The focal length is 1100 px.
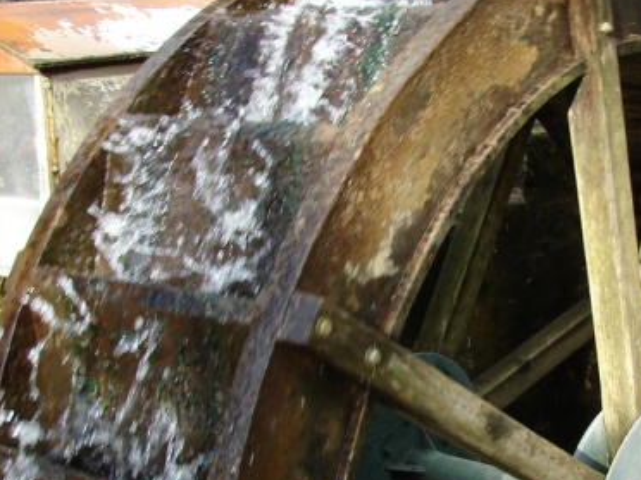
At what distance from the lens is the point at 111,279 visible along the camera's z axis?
2359 millimetres

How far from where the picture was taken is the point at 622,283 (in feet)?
8.04

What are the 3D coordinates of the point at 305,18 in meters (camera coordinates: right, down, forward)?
(-0.03, -0.50, 2.54)

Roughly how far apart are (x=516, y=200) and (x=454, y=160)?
1.51 meters

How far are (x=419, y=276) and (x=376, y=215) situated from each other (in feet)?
0.51

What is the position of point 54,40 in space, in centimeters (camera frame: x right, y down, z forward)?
(-93, -70, 401)

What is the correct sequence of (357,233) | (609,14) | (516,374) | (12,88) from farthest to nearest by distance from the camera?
(12,88)
(516,374)
(609,14)
(357,233)

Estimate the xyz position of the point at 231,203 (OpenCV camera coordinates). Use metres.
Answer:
(-0.18, -0.07, 2.28)

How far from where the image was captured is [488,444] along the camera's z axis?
6.95 feet

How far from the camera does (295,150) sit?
2.22 meters

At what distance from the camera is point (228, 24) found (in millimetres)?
2696

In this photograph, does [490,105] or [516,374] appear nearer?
[490,105]

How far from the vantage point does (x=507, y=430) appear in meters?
2.15

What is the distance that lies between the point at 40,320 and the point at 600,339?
48.9 inches

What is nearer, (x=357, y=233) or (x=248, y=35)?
(x=357, y=233)

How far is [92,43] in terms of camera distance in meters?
4.02

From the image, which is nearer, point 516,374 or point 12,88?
point 516,374

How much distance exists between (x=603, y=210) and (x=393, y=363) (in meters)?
0.73

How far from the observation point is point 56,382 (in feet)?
7.88

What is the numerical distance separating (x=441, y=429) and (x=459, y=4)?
2.74 ft

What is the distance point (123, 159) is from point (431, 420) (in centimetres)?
96

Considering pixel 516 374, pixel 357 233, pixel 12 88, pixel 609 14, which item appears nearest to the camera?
pixel 357 233

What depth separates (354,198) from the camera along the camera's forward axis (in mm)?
1990
